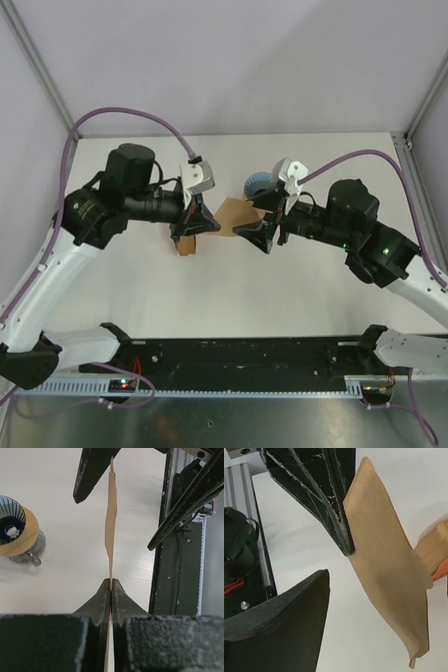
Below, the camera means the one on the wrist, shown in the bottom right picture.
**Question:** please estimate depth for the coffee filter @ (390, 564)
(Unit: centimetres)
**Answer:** approximately 14.3 centimetres

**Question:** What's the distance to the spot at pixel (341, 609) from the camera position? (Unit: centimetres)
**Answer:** approximately 53.1 centimetres

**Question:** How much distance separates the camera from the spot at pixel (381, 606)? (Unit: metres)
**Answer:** approximately 0.189 metres

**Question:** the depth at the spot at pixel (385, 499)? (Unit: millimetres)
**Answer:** approximately 112 millimetres

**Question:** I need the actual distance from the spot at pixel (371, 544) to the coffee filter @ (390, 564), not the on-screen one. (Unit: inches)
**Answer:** approximately 0.6 inches

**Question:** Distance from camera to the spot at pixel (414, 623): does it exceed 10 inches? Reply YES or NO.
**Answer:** NO

